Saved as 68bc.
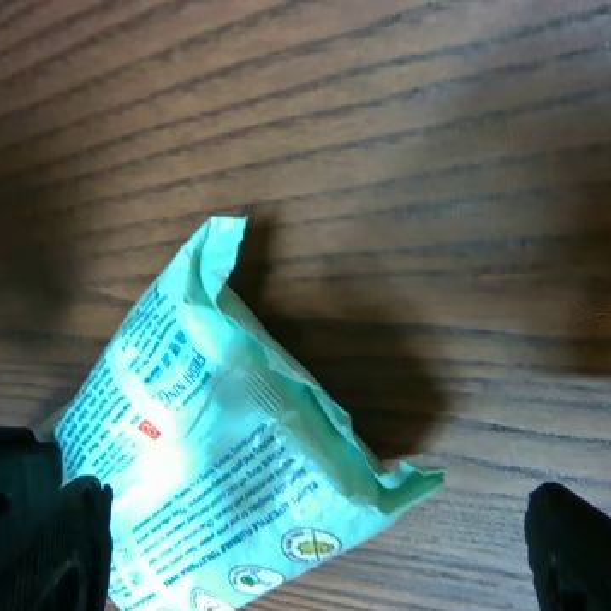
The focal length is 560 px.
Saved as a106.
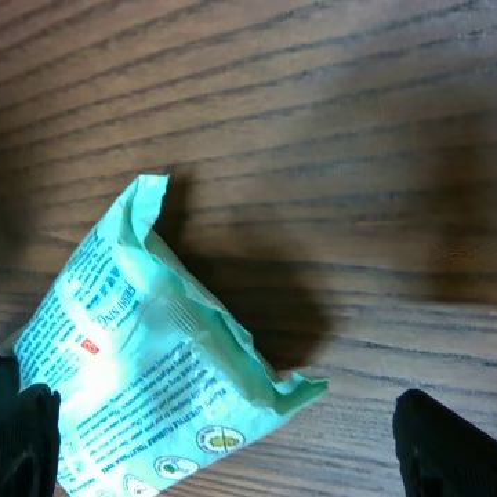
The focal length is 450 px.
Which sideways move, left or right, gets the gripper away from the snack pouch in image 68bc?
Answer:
right
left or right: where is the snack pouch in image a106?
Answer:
left
